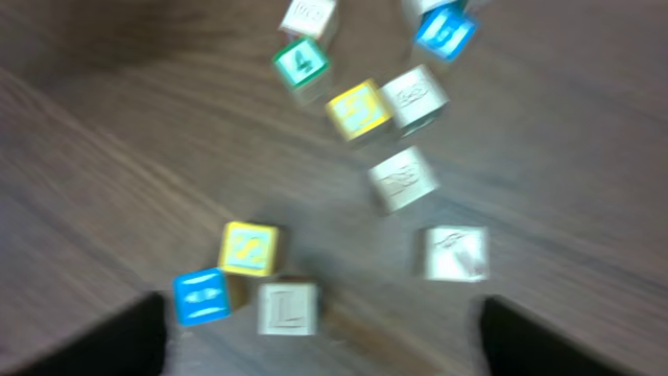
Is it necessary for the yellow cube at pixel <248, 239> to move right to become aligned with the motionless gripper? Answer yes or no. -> Yes.
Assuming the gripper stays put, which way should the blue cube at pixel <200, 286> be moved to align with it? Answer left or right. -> Right.
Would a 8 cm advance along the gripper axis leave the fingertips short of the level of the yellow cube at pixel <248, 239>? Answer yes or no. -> Yes.
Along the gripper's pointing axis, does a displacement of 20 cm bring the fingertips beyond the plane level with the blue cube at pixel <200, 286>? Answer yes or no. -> Yes.
